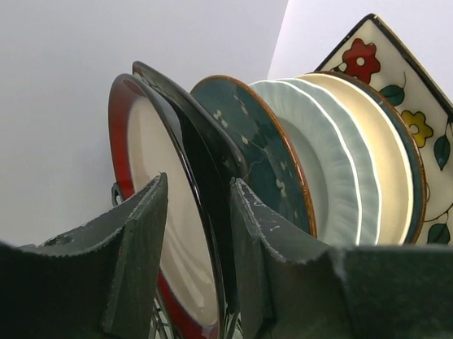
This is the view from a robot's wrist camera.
Prompt: Moving the cream square flowered plate at 372,54 toward the teal plate at 276,178: is that a move to the left or to the right in this view? Format: JSON
Response: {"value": "left"}

Prompt: Would a 370 mm advance of the gripper push its fingertips past the spot where they're even with the cream square flowered plate at 372,54? Format: JSON
Response: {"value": true}

Prompt: Relative to the photo, should the cream square flowered plate at 372,54 be pushed down or up so it arrives at the teal plate at 276,178? Format: JSON
Response: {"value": "down"}

